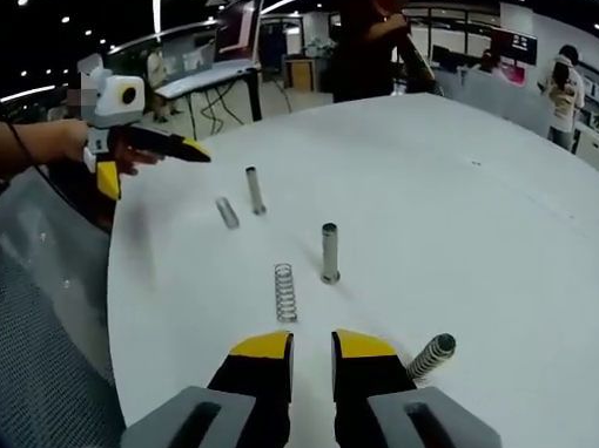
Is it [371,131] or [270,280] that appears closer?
[270,280]

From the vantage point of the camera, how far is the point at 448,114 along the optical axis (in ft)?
2.117

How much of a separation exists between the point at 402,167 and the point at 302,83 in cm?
529.8

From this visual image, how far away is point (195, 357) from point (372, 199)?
260 millimetres

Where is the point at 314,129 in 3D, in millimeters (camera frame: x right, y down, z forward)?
(33, -215, 537)

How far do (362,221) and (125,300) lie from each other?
0.277 meters

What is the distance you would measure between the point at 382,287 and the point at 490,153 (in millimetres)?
456

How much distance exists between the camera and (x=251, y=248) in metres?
0.255

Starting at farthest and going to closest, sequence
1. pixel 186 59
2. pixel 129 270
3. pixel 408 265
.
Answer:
pixel 186 59
pixel 129 270
pixel 408 265

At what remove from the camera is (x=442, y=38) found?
354.0 cm

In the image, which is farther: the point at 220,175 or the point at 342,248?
the point at 220,175

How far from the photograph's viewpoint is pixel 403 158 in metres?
0.391

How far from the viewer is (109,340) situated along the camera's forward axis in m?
0.169

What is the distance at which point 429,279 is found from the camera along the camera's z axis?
198mm

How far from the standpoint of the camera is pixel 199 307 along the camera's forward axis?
0.200m

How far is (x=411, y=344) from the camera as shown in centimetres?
15.5

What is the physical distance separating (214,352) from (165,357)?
0.046m

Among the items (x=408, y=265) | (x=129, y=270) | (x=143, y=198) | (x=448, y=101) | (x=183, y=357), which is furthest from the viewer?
(x=448, y=101)

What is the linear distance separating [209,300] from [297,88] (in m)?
5.536

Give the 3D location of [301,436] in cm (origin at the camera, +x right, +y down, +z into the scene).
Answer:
(0.0, 13.3, 11.3)

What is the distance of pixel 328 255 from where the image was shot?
7.56 inches

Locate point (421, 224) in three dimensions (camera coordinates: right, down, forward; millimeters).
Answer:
(137, 0, 257)

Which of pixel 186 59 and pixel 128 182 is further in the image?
pixel 186 59
